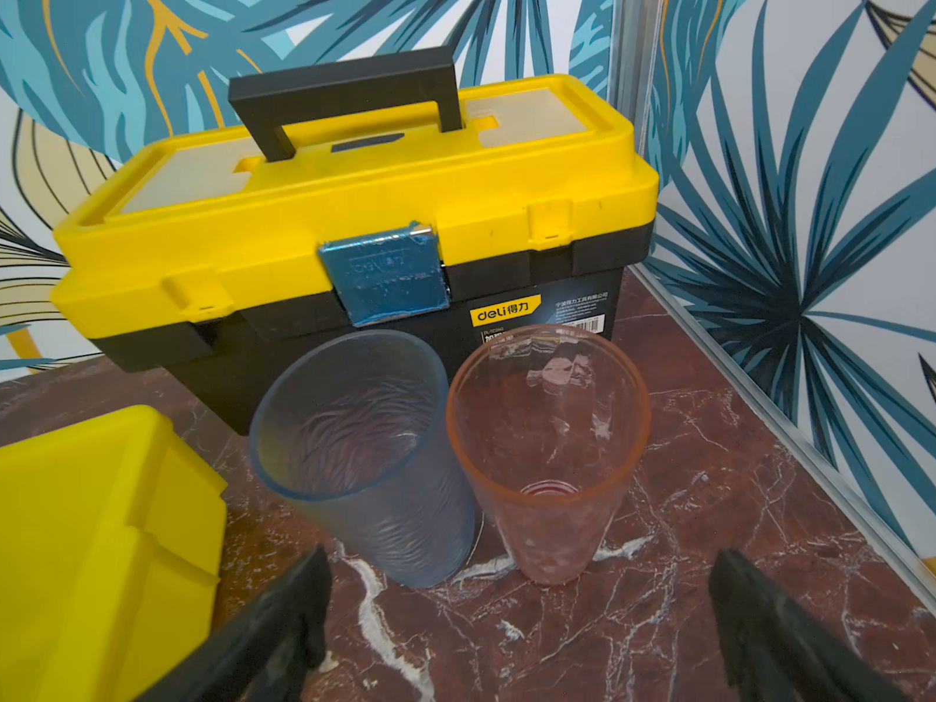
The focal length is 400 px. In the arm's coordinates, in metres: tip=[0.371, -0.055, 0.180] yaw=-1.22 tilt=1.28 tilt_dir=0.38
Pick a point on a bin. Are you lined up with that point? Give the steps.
Bin: pixel (411, 206)
Going straight down, the gripper lands at: (538, 691)
Gap right in the picture ≈ -0.058 m
Gap up in the picture ≈ 0.184 m
Picture right, in the arm's axes = (cos(yaw), sin(yaw)) = (cos(-1.22), sin(-1.22)) = (0.344, -0.939)
Picture up, in the arm's axes = (-sin(yaw), cos(yaw)) = (0.939, 0.344)
Move = gap right × picture right + gap up × picture up = -0.058 × (0.344, -0.939) + 0.184 × (0.939, 0.344) = (0.153, 0.118) m
New position = tip + move = (0.371, -0.055) + (0.153, 0.118) = (0.524, 0.063) m
Distance to move = √(0.153² + 0.118²) = 0.193 m
Lined up (within 0.02 m)? 0.193 ≥ 0.02, so no
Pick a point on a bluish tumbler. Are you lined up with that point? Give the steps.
Bluish tumbler: pixel (348, 440)
Going straight down, the gripper lands at: (538, 691)
Gap right in the picture ≈ -0.100 m
Gap up in the picture ≈ 0.095 m
Picture right, in the arm's axes = (cos(yaw), sin(yaw)) = (cos(-1.22), sin(-1.22)) = (0.344, -0.939)
Picture up, in the arm's axes = (-sin(yaw), cos(yaw)) = (0.939, 0.344)
Move = gap right × picture right + gap up × picture up = -0.100 × (0.344, -0.939) + 0.095 × (0.939, 0.344) = (0.055, 0.127) m
New position = tip + move = (0.371, -0.055) + (0.055, 0.127) = (0.426, 0.072) m
Distance to move = √(0.055² + 0.127²) = 0.138 m
Lined up (within 0.02 m)? 0.138 ≥ 0.02, so no
